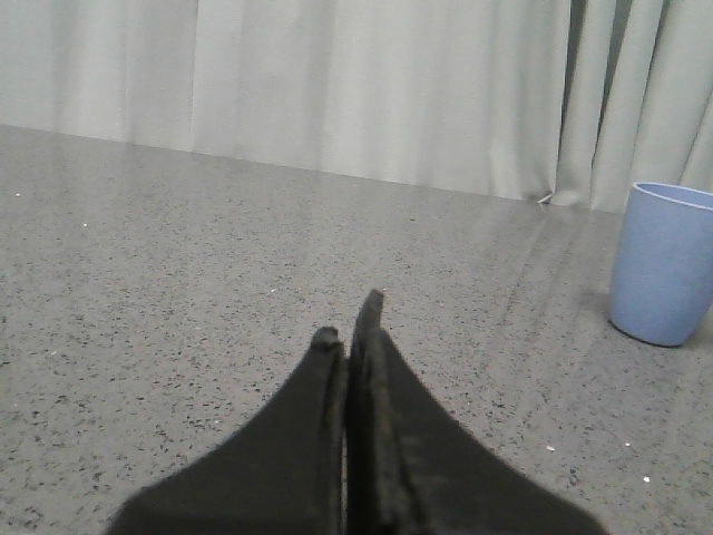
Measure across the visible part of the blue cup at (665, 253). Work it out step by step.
Physical span ≈ 12.1 cm
Endpoints: (655, 343), (674, 185)
Span in pixels = √((674 − 655)² + (343 − 185)²) = 159 px
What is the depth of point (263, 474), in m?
0.06
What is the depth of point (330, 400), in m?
0.09
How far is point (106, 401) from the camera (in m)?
0.25
